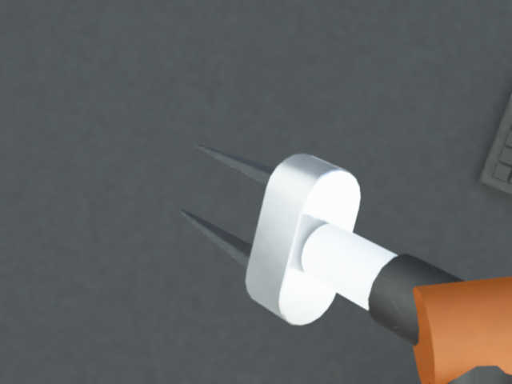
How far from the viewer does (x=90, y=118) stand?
0.99 m

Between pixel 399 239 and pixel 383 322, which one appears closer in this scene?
pixel 383 322

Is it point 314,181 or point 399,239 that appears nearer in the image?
point 314,181

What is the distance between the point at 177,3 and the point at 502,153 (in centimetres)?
40.0

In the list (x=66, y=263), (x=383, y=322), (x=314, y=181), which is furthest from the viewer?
(x=66, y=263)

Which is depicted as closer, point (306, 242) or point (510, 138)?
point (306, 242)

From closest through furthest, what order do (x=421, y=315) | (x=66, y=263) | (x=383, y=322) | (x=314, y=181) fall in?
(x=421, y=315), (x=383, y=322), (x=314, y=181), (x=66, y=263)

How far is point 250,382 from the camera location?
0.96m

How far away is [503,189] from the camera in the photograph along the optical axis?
971 mm

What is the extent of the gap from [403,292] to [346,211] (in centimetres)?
10.6

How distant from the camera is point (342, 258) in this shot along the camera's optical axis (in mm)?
590

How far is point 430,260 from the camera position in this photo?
974 millimetres

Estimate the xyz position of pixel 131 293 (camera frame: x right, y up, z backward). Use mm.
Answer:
(-135, -110, -968)

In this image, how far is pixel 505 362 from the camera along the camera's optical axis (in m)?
0.50

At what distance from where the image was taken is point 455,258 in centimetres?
97.4

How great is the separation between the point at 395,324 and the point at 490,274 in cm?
45.4

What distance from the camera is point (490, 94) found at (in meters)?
1.00

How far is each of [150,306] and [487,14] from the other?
1.643ft

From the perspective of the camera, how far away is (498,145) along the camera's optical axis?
97.7 cm

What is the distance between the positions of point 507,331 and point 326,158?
1.672 feet

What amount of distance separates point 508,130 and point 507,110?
0.02 metres

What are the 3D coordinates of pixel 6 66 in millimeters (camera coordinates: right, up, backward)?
(-281, 142, -1003)

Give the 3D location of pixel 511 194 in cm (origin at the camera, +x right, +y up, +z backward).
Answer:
(28.0, -0.3, -97.4)
